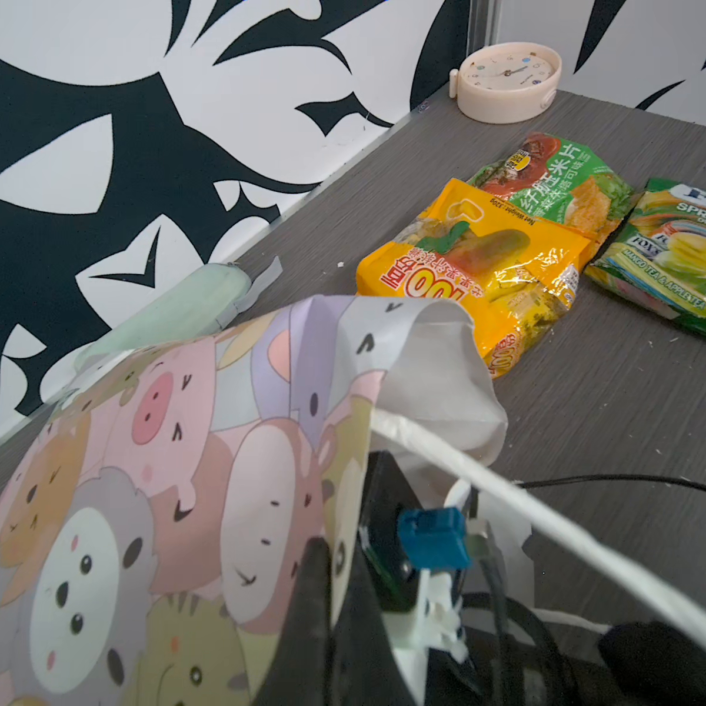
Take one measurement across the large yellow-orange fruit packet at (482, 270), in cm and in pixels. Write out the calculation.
Physical span ≈ 13.9 cm
Endpoints: (410, 225), (558, 318)
Span in the image = sqrt((558 - 410)^2 + (318 - 225)^2) = 175 px
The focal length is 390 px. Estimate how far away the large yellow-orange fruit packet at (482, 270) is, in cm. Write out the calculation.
Depth = focal length * physical span / span in the image = 390 * 13.9 / 175 = 31.0 cm
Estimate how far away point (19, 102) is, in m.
0.304
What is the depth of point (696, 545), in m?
0.245
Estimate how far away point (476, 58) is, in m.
0.543
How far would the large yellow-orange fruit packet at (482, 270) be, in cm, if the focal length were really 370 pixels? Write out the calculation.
Depth = focal length * physical span / span in the image = 370 * 13.9 / 175 = 29.4 cm
